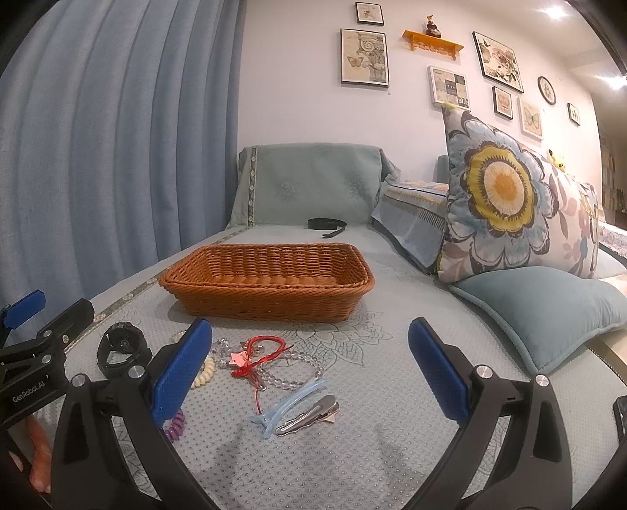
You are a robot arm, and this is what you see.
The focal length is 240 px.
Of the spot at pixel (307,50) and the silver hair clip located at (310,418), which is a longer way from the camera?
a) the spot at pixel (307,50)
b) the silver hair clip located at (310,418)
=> a) the spot at pixel (307,50)
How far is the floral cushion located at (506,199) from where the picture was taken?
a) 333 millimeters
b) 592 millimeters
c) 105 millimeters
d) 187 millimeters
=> a) 333 millimeters
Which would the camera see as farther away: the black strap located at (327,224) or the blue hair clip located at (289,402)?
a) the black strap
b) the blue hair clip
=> a) the black strap
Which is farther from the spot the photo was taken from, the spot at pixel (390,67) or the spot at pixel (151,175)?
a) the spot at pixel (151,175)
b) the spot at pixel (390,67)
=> b) the spot at pixel (390,67)
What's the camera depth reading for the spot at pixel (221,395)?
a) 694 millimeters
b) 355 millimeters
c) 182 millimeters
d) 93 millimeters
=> c) 182 millimeters
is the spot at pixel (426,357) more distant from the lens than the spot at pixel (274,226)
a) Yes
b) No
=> b) No
